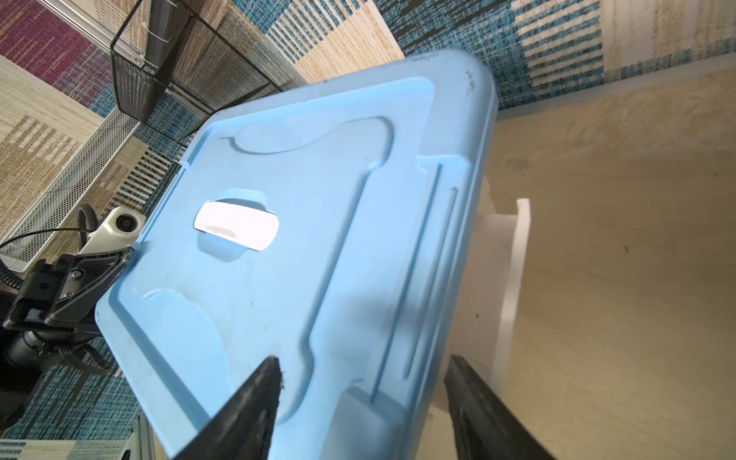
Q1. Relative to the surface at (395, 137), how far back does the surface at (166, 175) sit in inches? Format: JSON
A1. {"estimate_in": 23.2}

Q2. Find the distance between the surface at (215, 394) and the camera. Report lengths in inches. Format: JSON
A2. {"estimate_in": 5.3}

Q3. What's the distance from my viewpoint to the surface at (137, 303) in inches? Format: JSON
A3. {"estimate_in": 8.8}

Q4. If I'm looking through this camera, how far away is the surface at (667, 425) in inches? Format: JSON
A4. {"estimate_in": 6.2}

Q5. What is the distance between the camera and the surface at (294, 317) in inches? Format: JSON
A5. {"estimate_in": 5.0}

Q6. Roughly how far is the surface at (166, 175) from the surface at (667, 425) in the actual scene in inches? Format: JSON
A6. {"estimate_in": 37.9}

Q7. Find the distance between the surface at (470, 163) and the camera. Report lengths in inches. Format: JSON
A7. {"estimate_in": 4.2}

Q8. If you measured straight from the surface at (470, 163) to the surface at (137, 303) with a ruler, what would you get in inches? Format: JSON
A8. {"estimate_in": 11.1}

